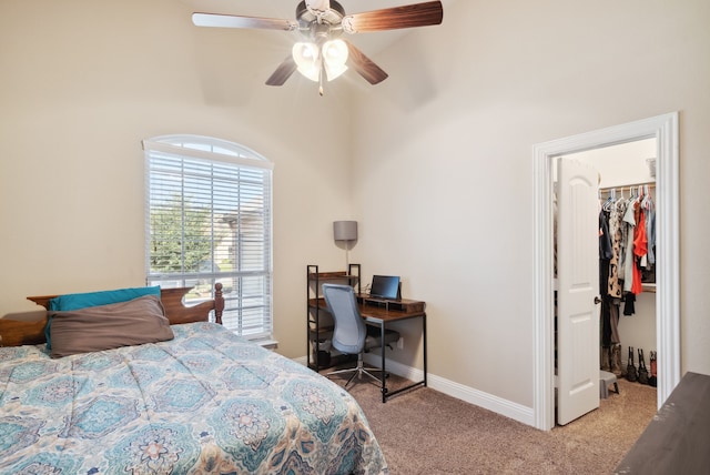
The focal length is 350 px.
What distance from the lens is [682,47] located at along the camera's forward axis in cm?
193

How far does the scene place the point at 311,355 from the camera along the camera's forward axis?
12.8 feet

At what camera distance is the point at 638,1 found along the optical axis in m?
2.08

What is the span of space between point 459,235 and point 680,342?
157 centimetres

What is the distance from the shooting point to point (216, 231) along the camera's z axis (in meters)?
3.34

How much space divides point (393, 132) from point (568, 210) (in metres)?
1.87

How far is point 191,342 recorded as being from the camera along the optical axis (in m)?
2.30

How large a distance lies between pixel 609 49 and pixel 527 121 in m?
0.61

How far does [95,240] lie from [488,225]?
123 inches

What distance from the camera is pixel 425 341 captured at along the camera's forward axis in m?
3.37

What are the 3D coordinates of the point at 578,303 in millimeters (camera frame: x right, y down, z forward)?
(1756, 519, 2742)

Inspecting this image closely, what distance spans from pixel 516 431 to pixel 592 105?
2298 millimetres

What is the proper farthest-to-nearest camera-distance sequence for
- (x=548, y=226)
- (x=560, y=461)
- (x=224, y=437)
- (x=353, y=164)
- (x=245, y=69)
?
1. (x=353, y=164)
2. (x=245, y=69)
3. (x=548, y=226)
4. (x=560, y=461)
5. (x=224, y=437)

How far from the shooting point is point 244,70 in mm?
3492

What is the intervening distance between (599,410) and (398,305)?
182 cm

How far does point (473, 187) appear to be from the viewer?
299cm

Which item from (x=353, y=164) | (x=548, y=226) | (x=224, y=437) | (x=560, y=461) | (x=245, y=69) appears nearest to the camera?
(x=224, y=437)

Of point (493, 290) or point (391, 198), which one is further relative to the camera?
point (391, 198)

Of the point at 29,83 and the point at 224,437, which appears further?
the point at 29,83

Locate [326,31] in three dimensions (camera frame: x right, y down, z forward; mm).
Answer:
(-166, -1208, 2049)

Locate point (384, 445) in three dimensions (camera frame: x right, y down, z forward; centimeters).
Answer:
(20, 140, 235)

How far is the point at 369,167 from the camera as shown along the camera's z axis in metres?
4.05
